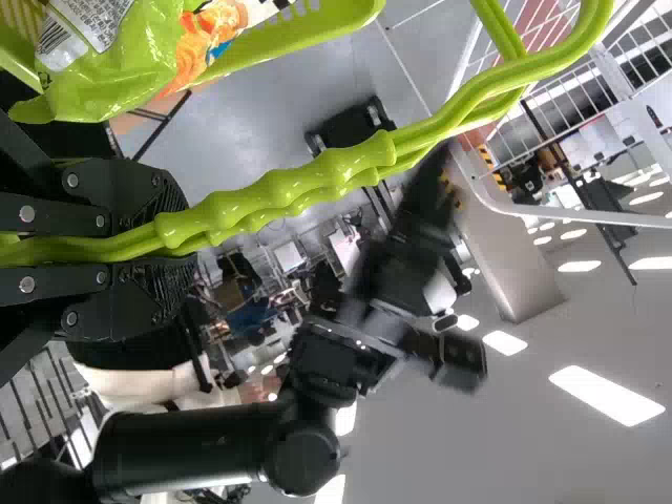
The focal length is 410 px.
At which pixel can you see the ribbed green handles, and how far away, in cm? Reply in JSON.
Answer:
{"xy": [273, 200], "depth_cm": 15.7}

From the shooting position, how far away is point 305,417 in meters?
0.390

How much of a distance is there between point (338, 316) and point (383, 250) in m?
0.070

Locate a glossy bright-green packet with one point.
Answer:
(137,63)

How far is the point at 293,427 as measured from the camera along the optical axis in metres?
0.381

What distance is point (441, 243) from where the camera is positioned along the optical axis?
1.042 ft

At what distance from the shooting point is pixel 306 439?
1.240 feet

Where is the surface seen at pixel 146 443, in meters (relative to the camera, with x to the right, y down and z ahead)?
(-0.171, 0.178, 0.371)

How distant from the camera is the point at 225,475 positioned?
37.7 centimetres

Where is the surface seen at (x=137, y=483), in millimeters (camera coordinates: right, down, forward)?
(-177, 211, 364)

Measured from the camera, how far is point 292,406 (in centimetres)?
39.7

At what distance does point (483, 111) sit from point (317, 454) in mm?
332

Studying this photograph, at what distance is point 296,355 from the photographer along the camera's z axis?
379 millimetres

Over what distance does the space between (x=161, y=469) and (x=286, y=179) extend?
1.101 ft

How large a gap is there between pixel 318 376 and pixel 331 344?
0.125ft

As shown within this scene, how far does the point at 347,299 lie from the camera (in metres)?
0.346
